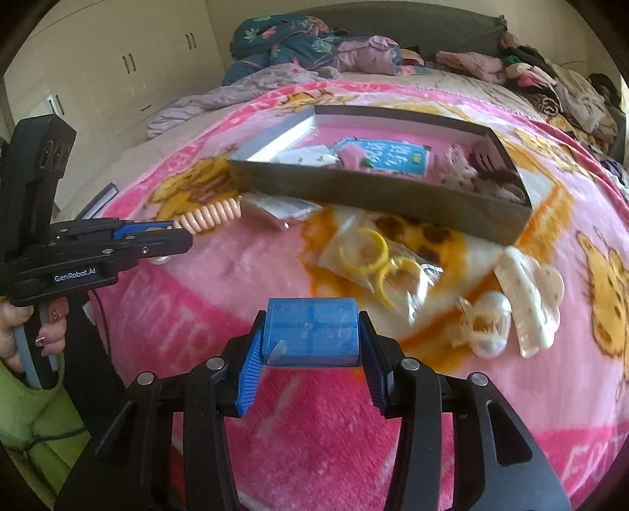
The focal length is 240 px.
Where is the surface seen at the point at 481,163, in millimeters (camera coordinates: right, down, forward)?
(174, -97, 189)

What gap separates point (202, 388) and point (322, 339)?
0.053m

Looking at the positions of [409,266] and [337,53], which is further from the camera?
[337,53]

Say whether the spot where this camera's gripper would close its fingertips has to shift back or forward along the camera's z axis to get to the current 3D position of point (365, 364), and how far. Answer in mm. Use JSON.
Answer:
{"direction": "back", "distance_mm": 36}

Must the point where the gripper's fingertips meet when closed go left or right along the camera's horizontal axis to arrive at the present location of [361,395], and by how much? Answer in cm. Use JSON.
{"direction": "right", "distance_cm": 2.7}

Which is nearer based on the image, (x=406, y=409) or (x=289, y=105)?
(x=406, y=409)

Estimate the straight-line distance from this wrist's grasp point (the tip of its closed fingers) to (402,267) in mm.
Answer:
76

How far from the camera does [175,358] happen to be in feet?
0.512

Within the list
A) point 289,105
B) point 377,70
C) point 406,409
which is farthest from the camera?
point 377,70

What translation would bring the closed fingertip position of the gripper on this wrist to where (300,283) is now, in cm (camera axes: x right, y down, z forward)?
(-0.9, -1.8, 4.8)

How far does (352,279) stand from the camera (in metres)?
0.166

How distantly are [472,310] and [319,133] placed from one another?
0.340 m

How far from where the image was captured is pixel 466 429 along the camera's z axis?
0.049m

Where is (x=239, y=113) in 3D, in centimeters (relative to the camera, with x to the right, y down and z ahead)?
(-19.2, -38.3, 53.8)

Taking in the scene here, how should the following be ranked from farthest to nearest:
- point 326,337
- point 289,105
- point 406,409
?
point 289,105 > point 326,337 > point 406,409

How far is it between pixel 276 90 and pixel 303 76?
0.302 meters

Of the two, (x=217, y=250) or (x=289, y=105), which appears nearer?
(x=217, y=250)

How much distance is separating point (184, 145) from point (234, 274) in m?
0.458

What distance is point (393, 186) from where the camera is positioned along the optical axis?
0.177 m

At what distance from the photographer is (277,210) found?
0.197m

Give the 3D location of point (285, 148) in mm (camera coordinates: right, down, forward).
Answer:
(-39, -160, 327)

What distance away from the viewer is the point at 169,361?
15.5cm

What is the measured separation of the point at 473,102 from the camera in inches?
18.39

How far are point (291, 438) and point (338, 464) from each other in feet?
0.104

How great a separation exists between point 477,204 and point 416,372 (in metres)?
0.146

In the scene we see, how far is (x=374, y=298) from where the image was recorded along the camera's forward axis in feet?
0.529

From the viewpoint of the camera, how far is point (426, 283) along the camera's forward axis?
15.5 centimetres
